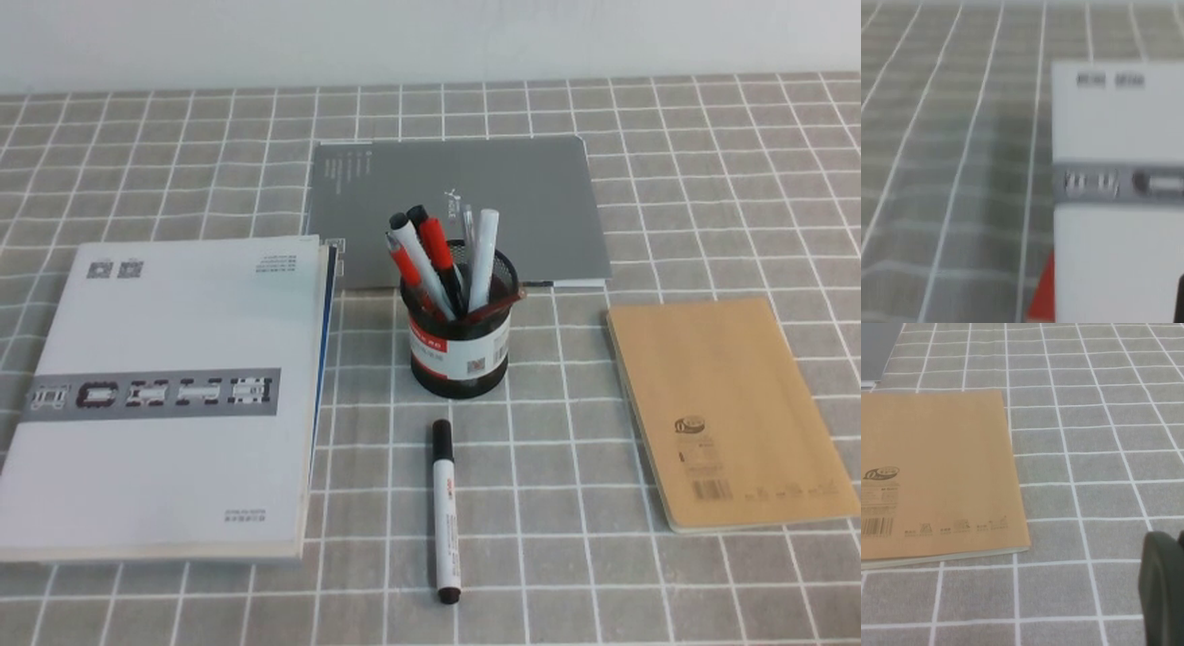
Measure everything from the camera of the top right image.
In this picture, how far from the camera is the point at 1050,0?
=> 0.850 m
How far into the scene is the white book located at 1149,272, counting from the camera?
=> 0.277 m
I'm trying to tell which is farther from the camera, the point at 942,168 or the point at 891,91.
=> the point at 891,91
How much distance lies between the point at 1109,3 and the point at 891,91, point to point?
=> 0.371 m
